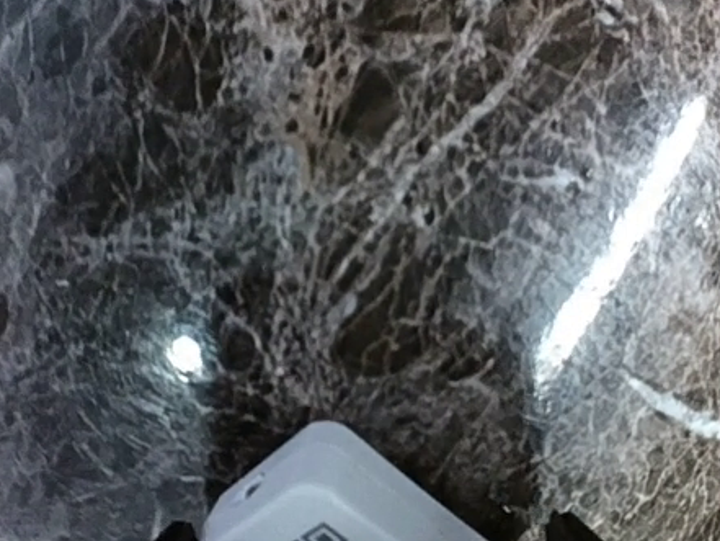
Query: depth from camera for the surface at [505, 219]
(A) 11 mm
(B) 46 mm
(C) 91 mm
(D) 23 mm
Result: (C)
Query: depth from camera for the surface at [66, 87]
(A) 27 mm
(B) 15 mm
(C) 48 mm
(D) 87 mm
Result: (D)
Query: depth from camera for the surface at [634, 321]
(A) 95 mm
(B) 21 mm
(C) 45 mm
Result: (A)
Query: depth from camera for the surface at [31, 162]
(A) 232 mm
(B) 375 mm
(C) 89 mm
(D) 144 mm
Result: (C)
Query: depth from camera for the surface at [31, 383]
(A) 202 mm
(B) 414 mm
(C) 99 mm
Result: (C)
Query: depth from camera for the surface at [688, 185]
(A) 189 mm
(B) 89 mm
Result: (B)
